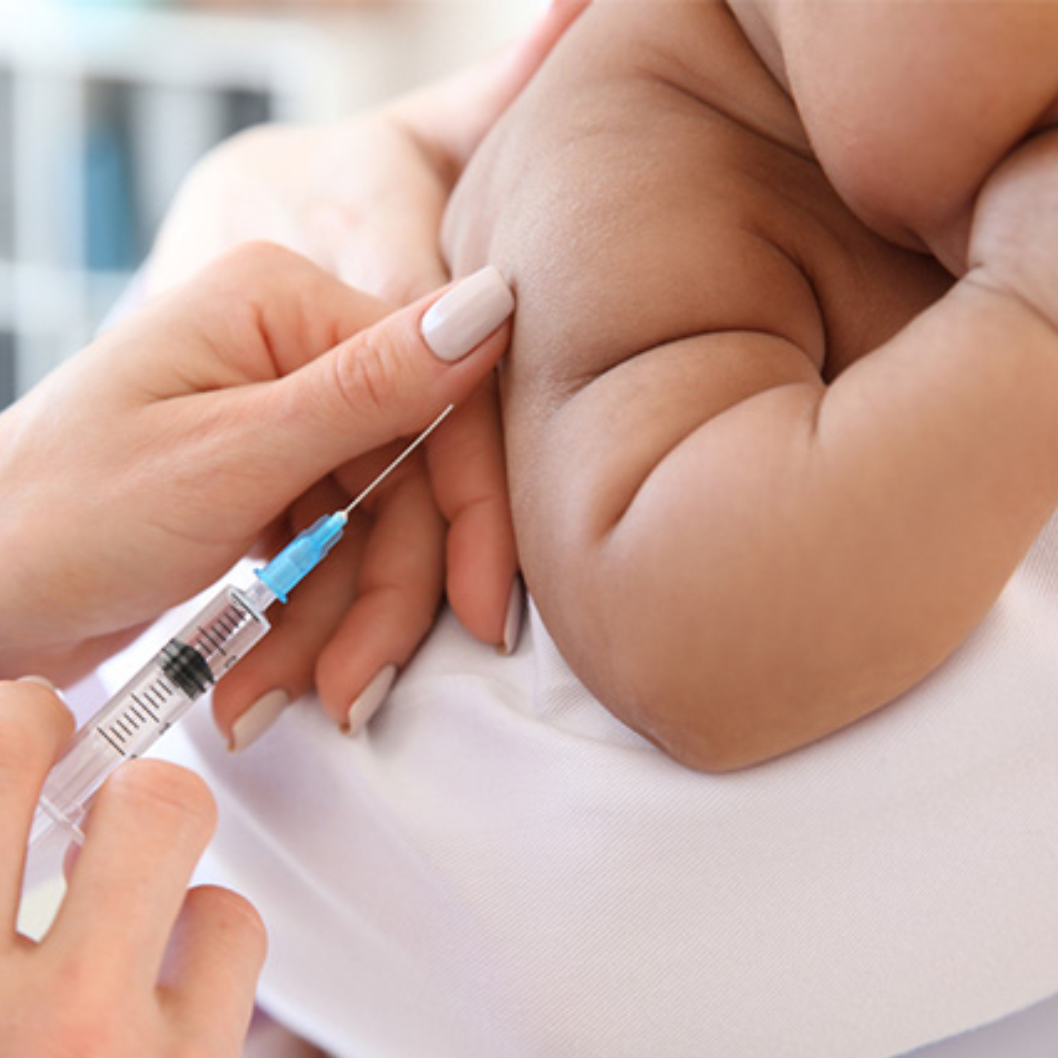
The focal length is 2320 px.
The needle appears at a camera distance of 350 millimeters.
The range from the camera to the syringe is 341 millimeters.
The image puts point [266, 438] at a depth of 344 millimeters.
